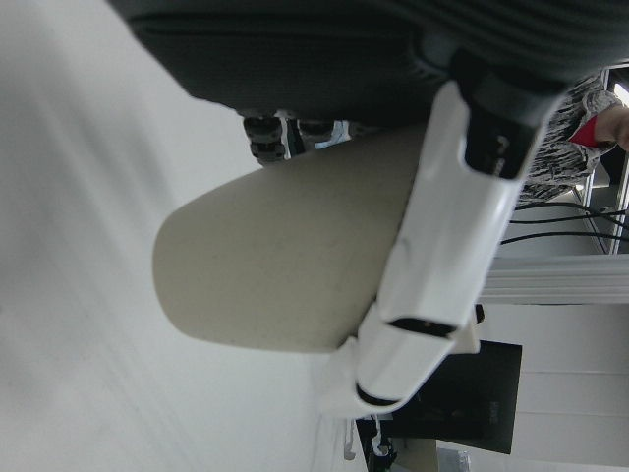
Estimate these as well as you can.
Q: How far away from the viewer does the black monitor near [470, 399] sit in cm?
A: 108.7 cm
